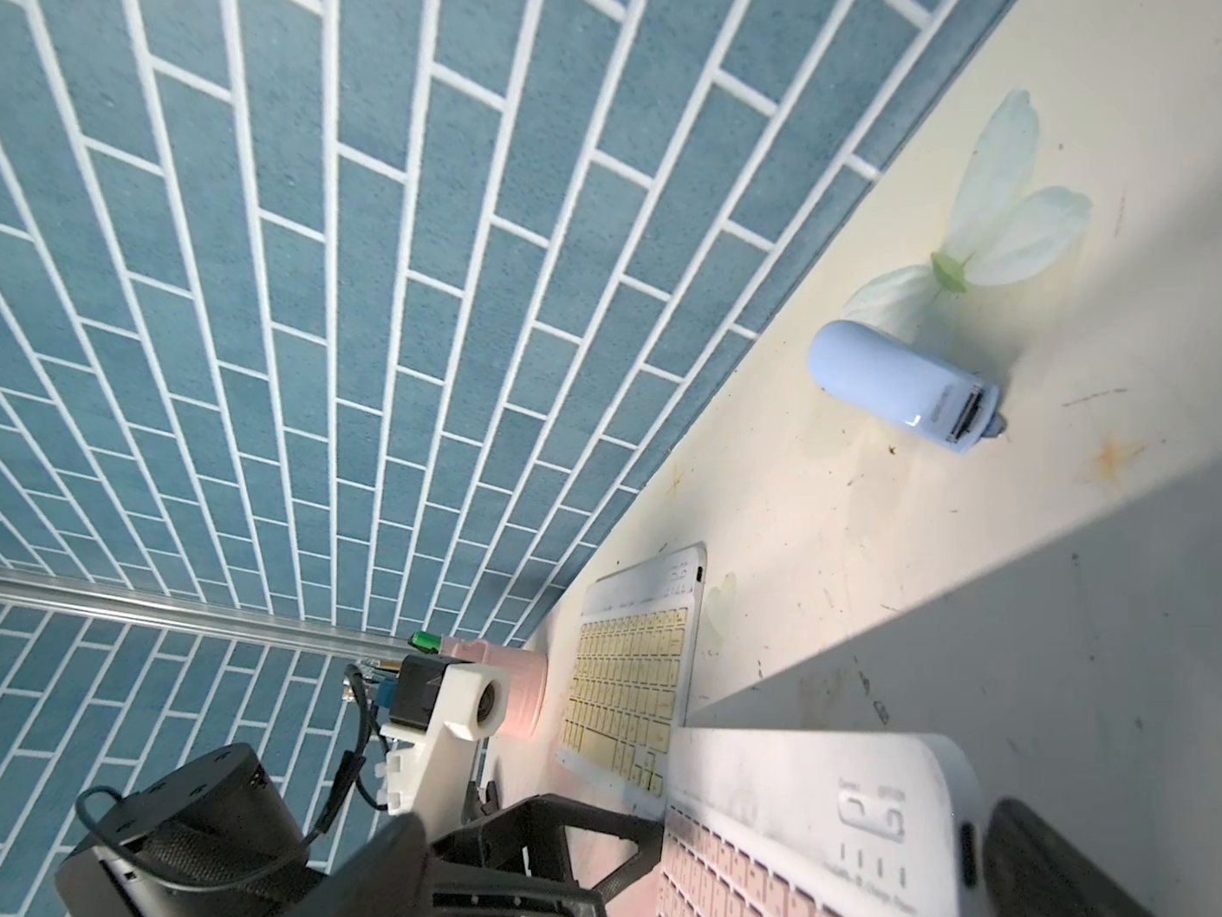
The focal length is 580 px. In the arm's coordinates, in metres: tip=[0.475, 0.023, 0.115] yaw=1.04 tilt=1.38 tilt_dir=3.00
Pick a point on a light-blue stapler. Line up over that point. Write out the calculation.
Light-blue stapler: pixel (898, 385)
Going straight down, the gripper lands at: (912, 858)
Offset right in the picture ≈ 0.014 m (as if seen from straight overhead; perspective puts the point's pixel left of the landing spot)
Offset up in the picture ≈ 0.122 m
Picture right, in the arm's axes = (cos(yaw), sin(yaw)) = (cos(1.04), sin(1.04)) = (0.506, 0.862)
Picture up, in the arm's axes = (-sin(yaw), cos(yaw)) = (-0.862, 0.506)
Move = offset right * picture right + offset up * picture up = 0.014 * (0.506, 0.862) + 0.122 * (-0.862, 0.506) = (-0.098, 0.074) m
New position = tip + move = (0.475, 0.023) + (-0.098, 0.074) = (0.377, 0.097) m
Distance to move = sqrt((-0.098)^2 + 0.074^2) = 0.123 m
Lined up already (within 0.02 m)? 0.123 >= 0.02, so no
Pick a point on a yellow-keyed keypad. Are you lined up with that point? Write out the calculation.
Yellow-keyed keypad: pixel (627, 679)
Going straight down, the gripper lands at: (912, 858)
Offset right in the picture ≈ -0.286 m
Offset up in the picture ≈ 0.148 m
Picture right, in the arm's axes = (cos(yaw), sin(yaw)) = (cos(1.04), sin(1.04)) = (0.506, 0.862)
Picture up, in the arm's axes = (-sin(yaw), cos(yaw)) = (-0.862, 0.506)
Move = offset right * picture right + offset up * picture up = -0.286 * (0.506, 0.862) + 0.148 * (-0.862, 0.506) = (-0.272, -0.172) m
New position = tip + move = (0.475, 0.023) + (-0.272, -0.172) = (0.203, -0.149) m
Distance to move = sqrt((-0.272)^2 + (-0.172)^2) = 0.322 m
Lined up (within 0.02 m)? 0.322 >= 0.02, so no
